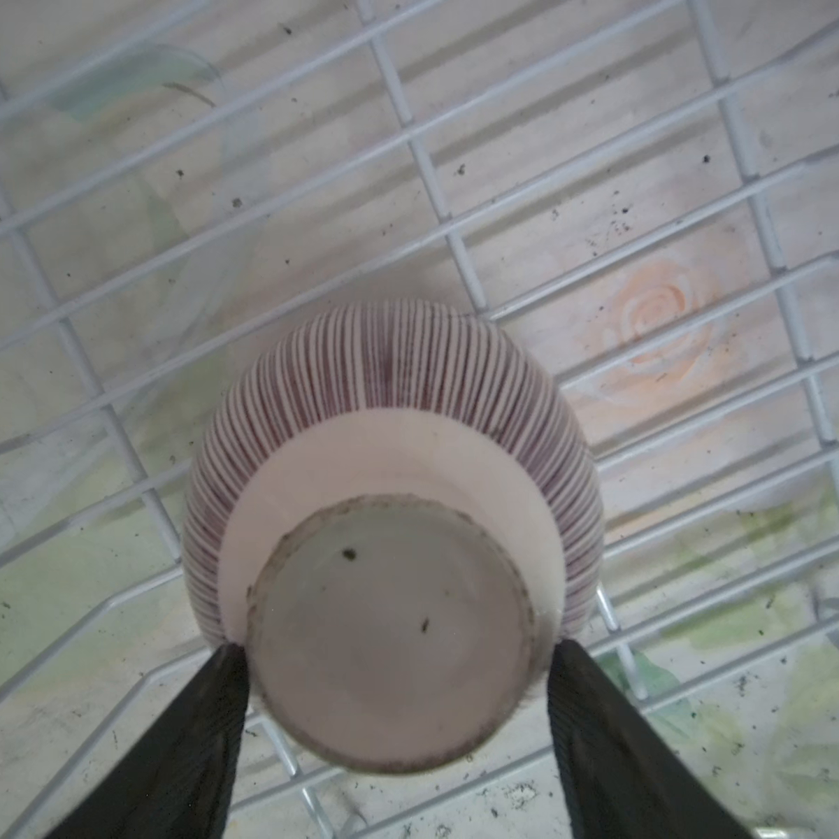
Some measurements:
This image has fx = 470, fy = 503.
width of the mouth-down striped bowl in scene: 8cm
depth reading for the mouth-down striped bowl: 8cm
